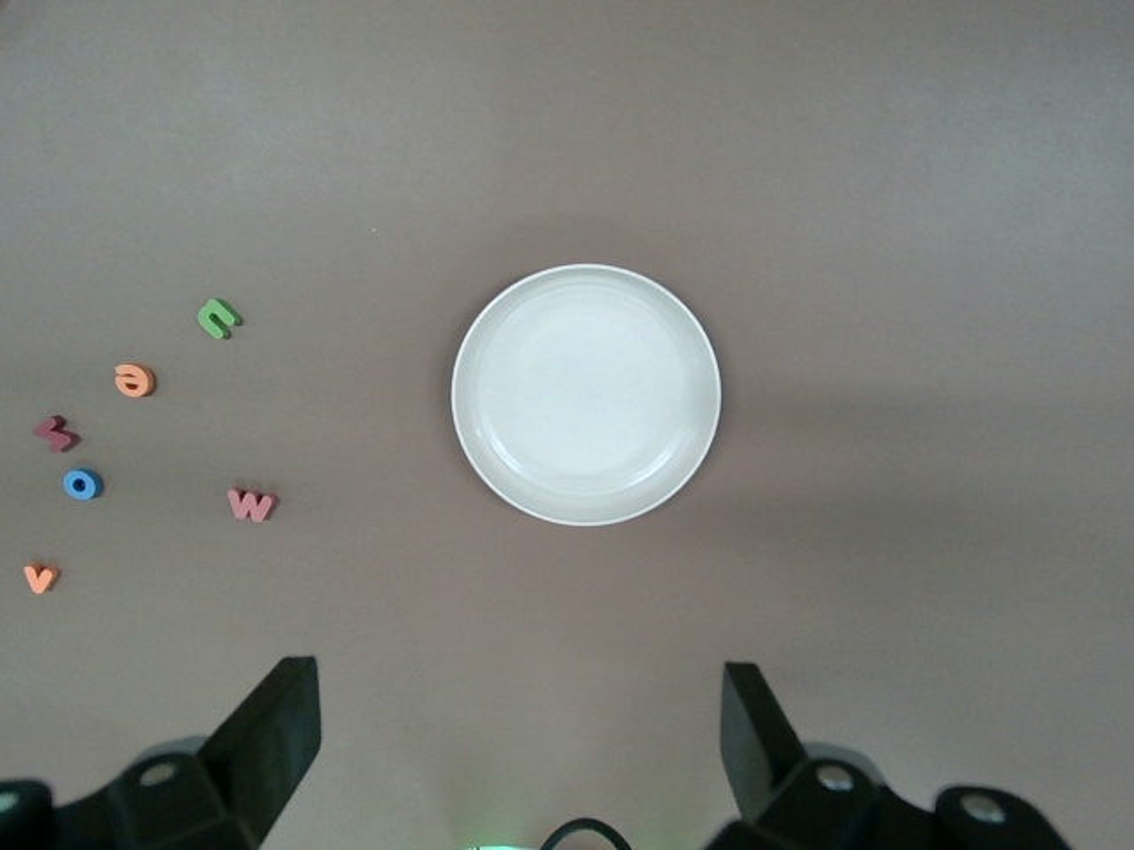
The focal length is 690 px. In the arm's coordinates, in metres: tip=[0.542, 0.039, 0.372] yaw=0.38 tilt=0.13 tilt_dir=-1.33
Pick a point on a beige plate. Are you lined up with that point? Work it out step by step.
Beige plate: pixel (589, 395)
Going straight down, the gripper lands at: (560, 388)
Gap right in the image ≈ 0.021 m
Gap up in the image ≈ -0.006 m
Image right, in the arm's axes = (cos(yaw), sin(yaw)) = (cos(0.38), sin(0.38)) = (0.929, 0.371)
Image up, in the arm's axes = (-sin(yaw), cos(yaw)) = (-0.371, 0.929)
Move = gap right × image right + gap up × image up = 0.021 × (0.929, 0.371) + (-0.006) × (-0.371, 0.929) = (0.022, 0.002) m
Goal = tip + move = (0.542, 0.039) + (0.022, 0.002) = (0.564, 0.041) m
Length of the move = √(0.022² + 0.002²) = 0.022 m
Lined up (within 0.02 m)? 0.022 ≥ 0.02, so no
